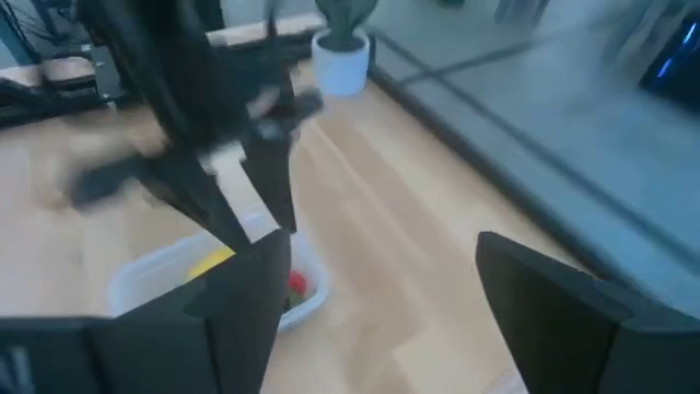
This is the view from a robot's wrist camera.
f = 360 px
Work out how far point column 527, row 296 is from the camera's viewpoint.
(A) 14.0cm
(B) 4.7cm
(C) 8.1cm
C
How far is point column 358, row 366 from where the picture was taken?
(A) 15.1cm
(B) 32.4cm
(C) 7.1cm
B
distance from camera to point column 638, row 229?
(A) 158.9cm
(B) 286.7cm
A
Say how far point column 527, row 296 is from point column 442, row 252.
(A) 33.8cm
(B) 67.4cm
A
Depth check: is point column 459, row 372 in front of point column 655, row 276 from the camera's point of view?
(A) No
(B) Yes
B
